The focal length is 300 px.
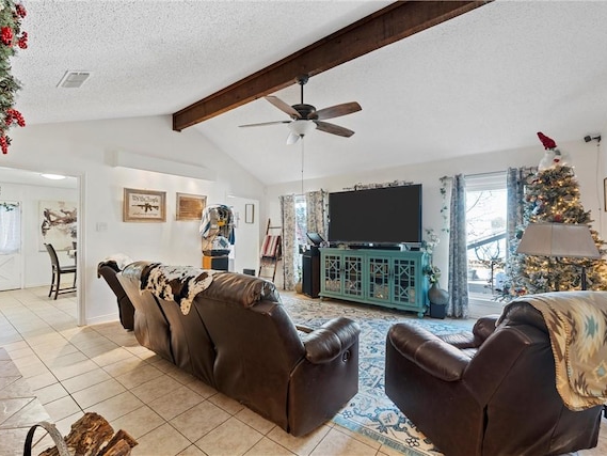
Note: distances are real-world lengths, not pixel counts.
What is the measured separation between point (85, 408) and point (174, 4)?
9.09 feet

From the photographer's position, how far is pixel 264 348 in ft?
5.50

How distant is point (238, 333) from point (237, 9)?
2118 mm

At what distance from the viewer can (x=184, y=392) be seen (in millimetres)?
2283

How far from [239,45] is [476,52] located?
2193mm

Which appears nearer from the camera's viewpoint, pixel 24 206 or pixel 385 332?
pixel 385 332

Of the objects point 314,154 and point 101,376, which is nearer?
point 101,376

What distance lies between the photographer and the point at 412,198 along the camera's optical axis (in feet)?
15.1

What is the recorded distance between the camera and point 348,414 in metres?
2.05

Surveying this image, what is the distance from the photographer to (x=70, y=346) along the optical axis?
3160 millimetres

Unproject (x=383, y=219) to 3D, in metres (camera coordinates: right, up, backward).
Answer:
(1.30, 0.14, -4.87)

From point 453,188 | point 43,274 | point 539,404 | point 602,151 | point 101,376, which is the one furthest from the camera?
point 43,274

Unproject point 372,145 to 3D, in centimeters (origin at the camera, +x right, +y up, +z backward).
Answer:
(109, 130, -472)

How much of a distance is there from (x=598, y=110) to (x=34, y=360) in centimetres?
631

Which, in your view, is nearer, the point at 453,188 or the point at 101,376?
the point at 101,376

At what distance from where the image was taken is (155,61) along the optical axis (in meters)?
2.52

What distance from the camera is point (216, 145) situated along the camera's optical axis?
5697mm

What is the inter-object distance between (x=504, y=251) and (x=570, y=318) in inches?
145

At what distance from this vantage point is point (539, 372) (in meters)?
1.29

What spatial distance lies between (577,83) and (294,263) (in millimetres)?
4966

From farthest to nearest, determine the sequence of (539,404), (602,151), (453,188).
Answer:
1. (453,188)
2. (602,151)
3. (539,404)

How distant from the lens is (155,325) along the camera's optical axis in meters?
2.62

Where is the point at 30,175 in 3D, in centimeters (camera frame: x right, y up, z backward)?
(-531, 101, -561)
